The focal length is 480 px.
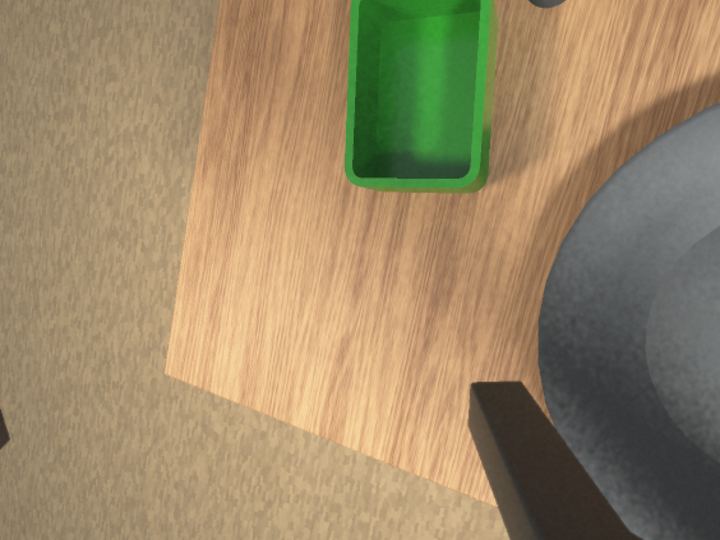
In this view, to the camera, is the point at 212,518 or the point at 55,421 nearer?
the point at 212,518

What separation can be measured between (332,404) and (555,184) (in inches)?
8.03

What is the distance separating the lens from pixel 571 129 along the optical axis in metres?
0.273

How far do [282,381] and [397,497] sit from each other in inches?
45.51

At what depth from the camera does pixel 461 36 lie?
0.941 ft

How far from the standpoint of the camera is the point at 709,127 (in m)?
0.233

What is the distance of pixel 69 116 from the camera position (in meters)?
1.671

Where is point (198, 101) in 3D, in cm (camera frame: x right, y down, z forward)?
(-50.1, -52.2, 148.0)

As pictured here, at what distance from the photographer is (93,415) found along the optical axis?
1.742 m

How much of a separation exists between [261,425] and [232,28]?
1342mm

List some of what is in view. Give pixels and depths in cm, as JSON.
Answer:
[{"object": "tray", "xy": [421, 83], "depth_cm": 29.7}]

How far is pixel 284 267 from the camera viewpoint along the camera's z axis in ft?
1.129

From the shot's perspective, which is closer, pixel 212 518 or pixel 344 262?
pixel 344 262

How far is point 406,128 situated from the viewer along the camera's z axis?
0.302m

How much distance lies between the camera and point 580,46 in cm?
26.8

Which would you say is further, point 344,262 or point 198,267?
point 198,267

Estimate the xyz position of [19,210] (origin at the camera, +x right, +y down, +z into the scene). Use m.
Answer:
(-1.286, -0.226, 1.795)

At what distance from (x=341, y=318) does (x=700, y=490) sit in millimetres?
221
